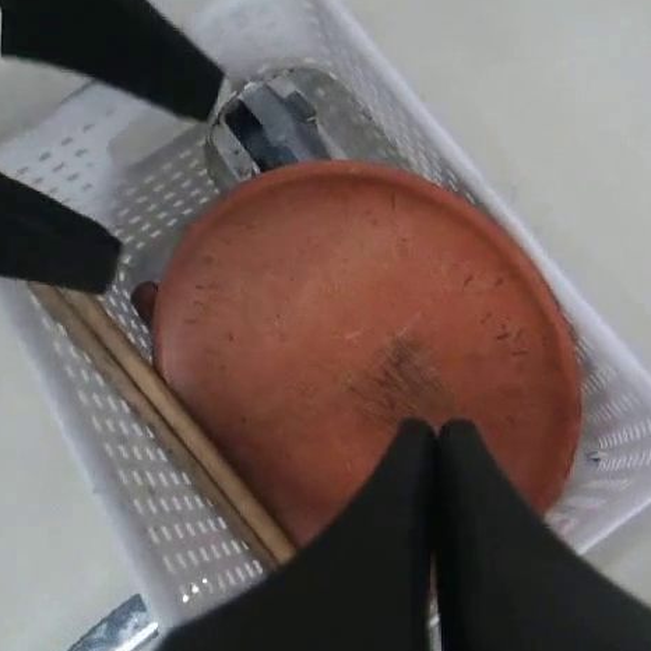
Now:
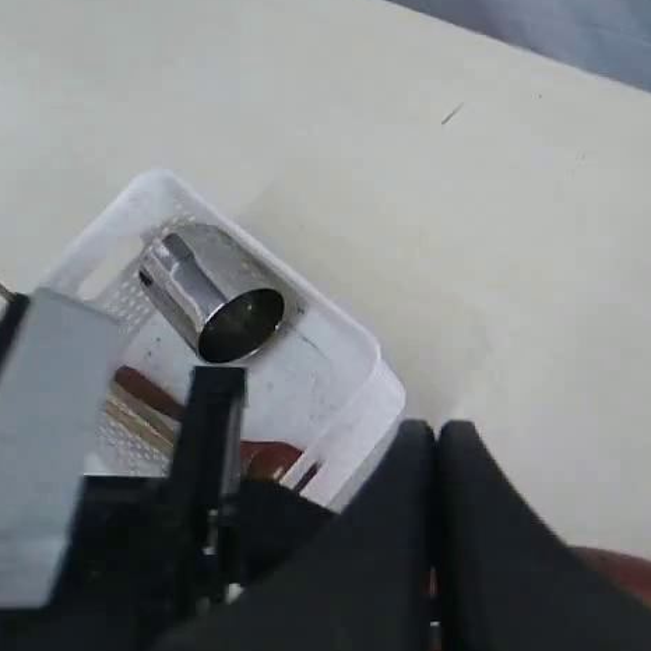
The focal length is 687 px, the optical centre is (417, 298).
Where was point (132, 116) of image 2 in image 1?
out of view
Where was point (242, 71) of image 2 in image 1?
out of view
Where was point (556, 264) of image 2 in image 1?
out of view
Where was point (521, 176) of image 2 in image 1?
out of view
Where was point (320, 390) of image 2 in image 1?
hidden
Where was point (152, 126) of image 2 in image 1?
out of view
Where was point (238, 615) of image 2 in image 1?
on the gripper
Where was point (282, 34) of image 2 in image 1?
out of view
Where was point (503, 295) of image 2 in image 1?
out of view
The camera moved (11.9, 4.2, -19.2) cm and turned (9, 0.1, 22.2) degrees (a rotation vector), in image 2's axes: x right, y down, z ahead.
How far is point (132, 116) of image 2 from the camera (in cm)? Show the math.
In image 1: out of view, so can't triangulate
Estimated depth ≈ 59.0 cm
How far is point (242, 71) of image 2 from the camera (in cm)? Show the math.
In image 1: out of view, so can't triangulate
Estimated depth ≈ 57.5 cm
